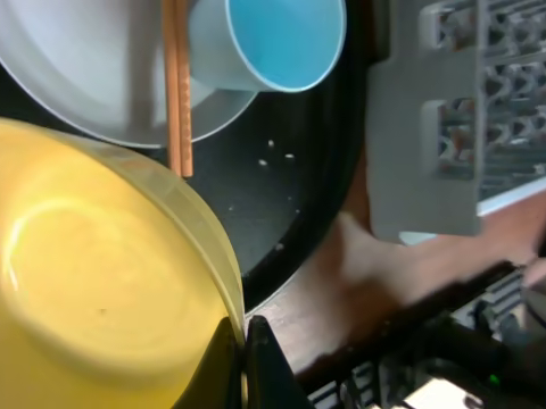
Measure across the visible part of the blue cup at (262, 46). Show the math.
Actual size ~ 9.0 cm
Opposite edges: (190, 46), (341, 46)
Size in pixels = 341 - 190 = 151 px
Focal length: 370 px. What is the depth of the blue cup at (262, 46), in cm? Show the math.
Distance from the camera = focal length * actual size / size in pixels = 370 * 9.0 / 151 = 22.1 cm
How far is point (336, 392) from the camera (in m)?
0.36
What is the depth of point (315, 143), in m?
0.32
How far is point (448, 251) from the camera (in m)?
0.44
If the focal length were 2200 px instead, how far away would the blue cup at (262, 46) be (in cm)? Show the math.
Distance from the camera = focal length * actual size / size in pixels = 2200 * 9.0 / 151 = 131.1 cm
